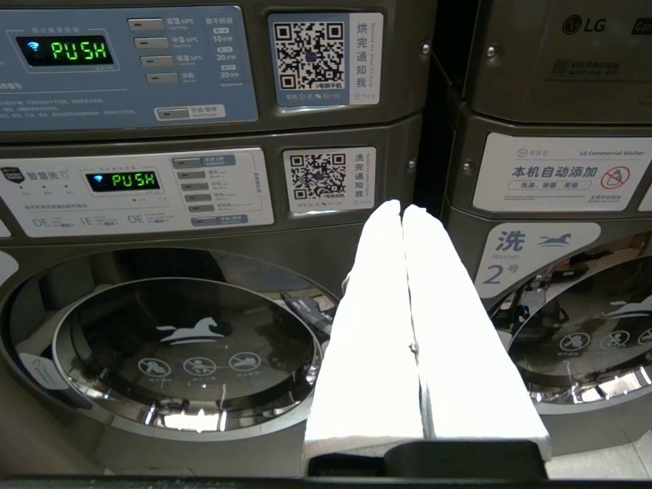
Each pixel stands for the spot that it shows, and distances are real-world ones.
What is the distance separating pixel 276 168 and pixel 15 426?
82.2 centimetres

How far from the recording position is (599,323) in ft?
2.419

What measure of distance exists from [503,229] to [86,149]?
19.05 inches

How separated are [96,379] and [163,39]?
631 millimetres

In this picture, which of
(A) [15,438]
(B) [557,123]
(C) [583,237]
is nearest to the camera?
(B) [557,123]

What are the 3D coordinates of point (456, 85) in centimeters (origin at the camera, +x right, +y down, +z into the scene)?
(14.7, -17.8, 49.4)

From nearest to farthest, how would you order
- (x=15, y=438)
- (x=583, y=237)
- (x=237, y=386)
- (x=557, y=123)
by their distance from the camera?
(x=557, y=123) → (x=583, y=237) → (x=237, y=386) → (x=15, y=438)

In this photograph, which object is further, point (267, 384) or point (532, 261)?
point (267, 384)

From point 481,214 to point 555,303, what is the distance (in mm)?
254

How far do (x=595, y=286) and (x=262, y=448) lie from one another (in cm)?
76.5

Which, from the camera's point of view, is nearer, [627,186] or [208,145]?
[208,145]

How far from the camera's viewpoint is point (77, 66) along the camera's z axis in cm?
40.4

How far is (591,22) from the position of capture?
1.255ft

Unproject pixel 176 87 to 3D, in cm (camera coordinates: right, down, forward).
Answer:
(-13.4, -14.3, 41.8)

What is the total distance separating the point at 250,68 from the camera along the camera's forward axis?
41.2 centimetres

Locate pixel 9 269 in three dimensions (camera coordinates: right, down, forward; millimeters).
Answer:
(-398, 32, 594)

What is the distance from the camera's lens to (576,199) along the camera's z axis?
525 millimetres

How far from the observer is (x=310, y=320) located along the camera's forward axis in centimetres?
69.5

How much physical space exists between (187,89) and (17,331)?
0.520 meters

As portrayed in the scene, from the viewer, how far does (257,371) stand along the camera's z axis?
31.37 inches

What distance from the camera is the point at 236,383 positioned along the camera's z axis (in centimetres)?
81.5

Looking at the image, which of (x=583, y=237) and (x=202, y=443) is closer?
(x=583, y=237)

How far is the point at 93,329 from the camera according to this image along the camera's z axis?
712mm
